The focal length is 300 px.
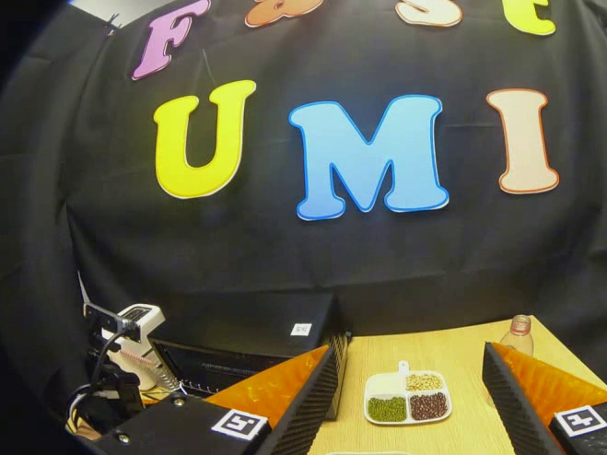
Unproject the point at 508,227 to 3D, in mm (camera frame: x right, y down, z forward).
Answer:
(462, -1, 551)

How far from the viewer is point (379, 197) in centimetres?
62.5

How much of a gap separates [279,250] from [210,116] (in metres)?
0.42

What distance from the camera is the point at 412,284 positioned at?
638 millimetres

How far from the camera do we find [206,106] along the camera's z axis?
67.9cm

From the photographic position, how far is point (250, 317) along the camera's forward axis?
1.748 ft

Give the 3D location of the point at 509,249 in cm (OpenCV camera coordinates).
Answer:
(47.1, 6.0, 55.7)

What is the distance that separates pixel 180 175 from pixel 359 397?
701mm

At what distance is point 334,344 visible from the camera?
1.719ft

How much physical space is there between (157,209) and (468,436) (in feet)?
2.91

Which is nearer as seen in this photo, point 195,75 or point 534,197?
point 534,197

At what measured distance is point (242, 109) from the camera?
2.177ft

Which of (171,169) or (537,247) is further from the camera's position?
(171,169)

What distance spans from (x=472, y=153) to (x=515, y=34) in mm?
429

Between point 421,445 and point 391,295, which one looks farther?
point 391,295

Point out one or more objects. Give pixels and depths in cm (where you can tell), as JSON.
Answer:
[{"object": "oven", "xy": [249, 326], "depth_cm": 49.7}, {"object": "water bottle", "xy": [519, 335]}]

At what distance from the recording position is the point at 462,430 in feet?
1.03

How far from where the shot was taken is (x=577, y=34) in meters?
0.37
